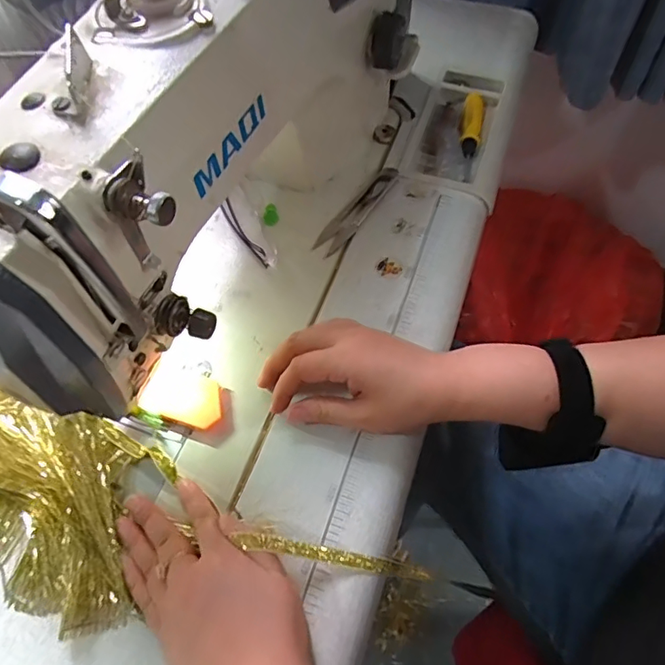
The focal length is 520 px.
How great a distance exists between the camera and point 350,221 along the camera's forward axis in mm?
493

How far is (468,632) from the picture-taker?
588 mm

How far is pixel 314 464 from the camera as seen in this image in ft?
1.239

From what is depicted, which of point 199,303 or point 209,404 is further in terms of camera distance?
point 199,303

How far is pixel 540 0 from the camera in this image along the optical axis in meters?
0.824

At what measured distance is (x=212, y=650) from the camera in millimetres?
274

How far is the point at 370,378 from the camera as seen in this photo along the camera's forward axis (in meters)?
0.352

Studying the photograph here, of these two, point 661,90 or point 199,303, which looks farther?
point 661,90

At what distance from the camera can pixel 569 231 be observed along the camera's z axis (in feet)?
3.553

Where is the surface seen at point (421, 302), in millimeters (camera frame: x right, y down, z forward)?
(76, -26, 444)

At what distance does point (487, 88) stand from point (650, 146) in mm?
635

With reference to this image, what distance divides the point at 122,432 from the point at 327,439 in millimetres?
154

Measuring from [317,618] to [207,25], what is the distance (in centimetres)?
35.0

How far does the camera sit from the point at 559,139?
1.063 m

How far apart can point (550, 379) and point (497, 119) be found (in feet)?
1.151

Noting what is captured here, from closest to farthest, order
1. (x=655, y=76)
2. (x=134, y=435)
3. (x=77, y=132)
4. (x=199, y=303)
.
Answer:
(x=77, y=132) → (x=134, y=435) → (x=199, y=303) → (x=655, y=76)

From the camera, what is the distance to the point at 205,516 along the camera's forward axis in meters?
0.337

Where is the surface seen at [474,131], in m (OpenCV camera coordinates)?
(0.151, -0.213, 0.552)

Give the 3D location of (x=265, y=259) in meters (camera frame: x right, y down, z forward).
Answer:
(-0.061, -0.065, 0.470)

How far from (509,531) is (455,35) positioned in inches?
22.17

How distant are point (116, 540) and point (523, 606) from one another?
1.238ft

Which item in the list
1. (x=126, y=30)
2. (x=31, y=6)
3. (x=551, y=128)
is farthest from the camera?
(x=551, y=128)

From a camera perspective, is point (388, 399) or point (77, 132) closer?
point (77, 132)
